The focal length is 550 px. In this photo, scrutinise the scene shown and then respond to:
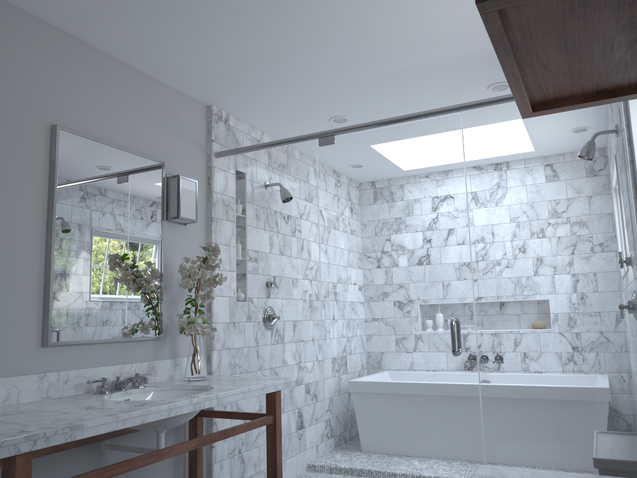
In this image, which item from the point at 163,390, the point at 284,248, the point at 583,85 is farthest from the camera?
the point at 284,248

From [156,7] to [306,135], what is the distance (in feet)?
3.57

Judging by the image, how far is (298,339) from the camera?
6.22 m

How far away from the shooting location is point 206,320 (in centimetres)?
305

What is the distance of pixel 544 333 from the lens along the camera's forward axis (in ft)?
20.5

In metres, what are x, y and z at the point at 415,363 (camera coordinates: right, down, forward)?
(1.16, 1.47, 6.55)

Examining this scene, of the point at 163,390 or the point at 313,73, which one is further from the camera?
the point at 313,73

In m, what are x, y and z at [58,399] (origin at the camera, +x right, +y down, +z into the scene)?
(-1.09, 0.67, 2.30)

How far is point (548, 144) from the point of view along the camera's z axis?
7.25m

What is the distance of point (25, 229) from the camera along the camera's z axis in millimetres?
2322

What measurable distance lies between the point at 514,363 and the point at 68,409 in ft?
17.2

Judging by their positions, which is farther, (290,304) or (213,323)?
(290,304)

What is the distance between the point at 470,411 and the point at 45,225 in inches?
172

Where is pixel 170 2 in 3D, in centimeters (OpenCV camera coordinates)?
(-64, -102, 238)

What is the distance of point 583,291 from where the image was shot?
6.41 metres

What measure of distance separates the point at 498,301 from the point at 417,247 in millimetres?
1278

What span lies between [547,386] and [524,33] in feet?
16.2

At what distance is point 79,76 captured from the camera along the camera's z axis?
2.65 metres

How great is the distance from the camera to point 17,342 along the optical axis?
2244 millimetres

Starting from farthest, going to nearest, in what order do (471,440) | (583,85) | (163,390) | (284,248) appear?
1. (284,248)
2. (471,440)
3. (163,390)
4. (583,85)

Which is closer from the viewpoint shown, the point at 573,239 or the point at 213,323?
the point at 213,323

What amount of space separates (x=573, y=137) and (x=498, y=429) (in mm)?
3968

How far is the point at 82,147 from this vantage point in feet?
8.50
